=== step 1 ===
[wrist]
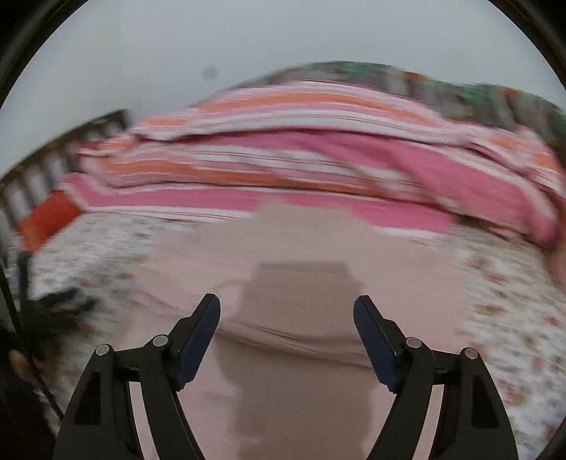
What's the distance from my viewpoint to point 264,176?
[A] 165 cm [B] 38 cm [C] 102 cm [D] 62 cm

B

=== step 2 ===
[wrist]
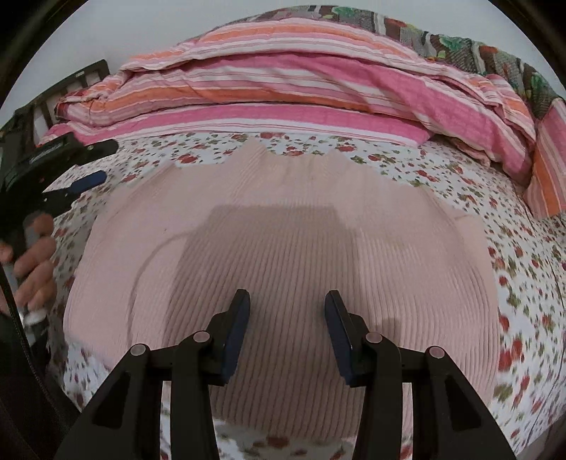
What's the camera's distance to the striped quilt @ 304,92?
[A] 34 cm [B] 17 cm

A

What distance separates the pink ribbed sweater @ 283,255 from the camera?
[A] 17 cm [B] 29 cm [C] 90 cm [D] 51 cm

A

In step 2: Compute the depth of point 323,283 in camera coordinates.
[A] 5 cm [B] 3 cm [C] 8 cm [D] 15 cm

D

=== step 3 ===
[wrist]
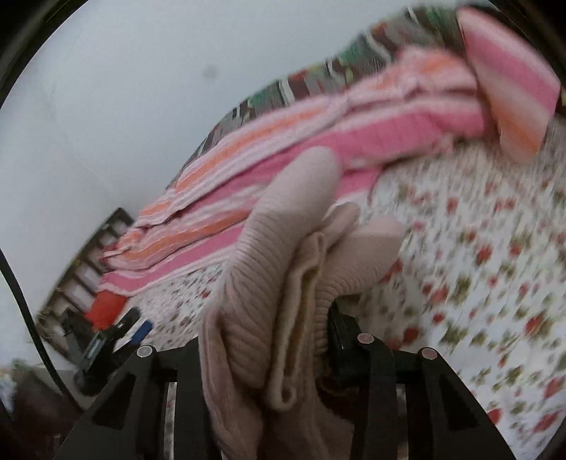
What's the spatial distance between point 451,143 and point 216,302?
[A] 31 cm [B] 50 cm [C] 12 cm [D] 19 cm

B

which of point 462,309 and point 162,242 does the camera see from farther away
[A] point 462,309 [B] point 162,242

B

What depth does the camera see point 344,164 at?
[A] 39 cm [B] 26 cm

A

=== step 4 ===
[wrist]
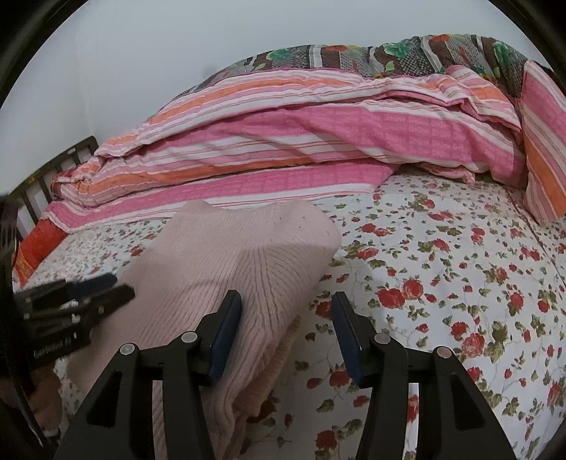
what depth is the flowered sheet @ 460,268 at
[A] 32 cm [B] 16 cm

B

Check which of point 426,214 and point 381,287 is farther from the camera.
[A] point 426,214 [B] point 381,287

A

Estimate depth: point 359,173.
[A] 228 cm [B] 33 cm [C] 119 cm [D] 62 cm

B

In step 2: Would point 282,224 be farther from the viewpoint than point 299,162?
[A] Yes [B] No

B

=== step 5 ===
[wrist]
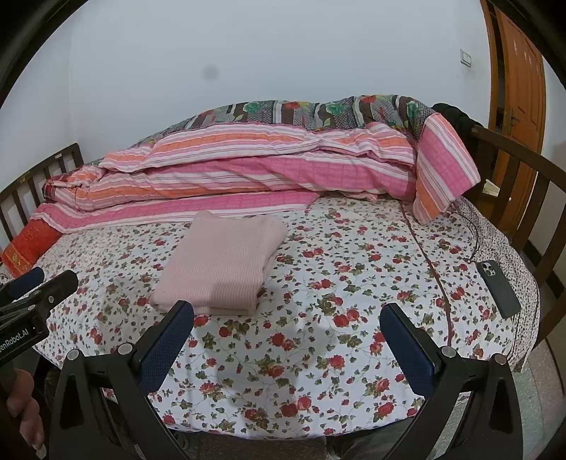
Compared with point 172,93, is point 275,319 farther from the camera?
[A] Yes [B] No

B

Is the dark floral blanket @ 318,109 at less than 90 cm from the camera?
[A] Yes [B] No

A

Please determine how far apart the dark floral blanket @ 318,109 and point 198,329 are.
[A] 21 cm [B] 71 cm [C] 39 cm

B

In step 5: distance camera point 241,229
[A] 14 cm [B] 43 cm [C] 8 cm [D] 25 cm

B

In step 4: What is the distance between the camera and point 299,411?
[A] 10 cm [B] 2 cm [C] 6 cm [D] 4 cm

A

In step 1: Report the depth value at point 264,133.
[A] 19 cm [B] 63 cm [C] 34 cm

C

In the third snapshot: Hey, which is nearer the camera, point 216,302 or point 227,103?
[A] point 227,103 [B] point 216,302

B

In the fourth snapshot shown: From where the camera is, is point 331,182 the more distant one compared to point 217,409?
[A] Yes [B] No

A

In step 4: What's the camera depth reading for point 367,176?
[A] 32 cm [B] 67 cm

A

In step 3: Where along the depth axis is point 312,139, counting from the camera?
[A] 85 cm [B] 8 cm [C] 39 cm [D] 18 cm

C

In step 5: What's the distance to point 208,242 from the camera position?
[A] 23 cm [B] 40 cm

B

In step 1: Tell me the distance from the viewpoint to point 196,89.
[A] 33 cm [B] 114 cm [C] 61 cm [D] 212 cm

C

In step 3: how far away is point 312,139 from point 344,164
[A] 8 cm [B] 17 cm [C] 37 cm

A

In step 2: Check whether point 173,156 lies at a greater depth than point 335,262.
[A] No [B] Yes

B

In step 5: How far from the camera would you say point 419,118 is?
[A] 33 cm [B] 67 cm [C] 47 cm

C

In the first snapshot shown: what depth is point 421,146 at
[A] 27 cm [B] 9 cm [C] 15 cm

A

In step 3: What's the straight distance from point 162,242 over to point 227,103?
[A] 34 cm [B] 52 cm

B

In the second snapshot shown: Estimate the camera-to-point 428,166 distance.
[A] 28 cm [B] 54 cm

A

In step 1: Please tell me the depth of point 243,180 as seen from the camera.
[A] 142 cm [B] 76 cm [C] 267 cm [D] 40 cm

D

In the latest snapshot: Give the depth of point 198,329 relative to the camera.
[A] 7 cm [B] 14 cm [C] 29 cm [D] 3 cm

C

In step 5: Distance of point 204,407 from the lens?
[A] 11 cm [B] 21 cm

B

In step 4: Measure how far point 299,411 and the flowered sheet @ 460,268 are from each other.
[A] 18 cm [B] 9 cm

A

